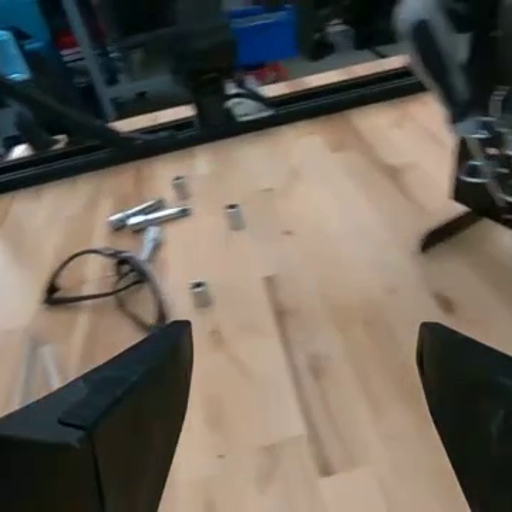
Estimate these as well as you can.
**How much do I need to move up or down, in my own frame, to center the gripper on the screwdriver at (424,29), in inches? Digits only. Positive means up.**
3.6

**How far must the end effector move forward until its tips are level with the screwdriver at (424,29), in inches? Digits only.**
9.5

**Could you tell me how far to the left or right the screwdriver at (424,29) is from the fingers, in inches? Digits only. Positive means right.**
3.8

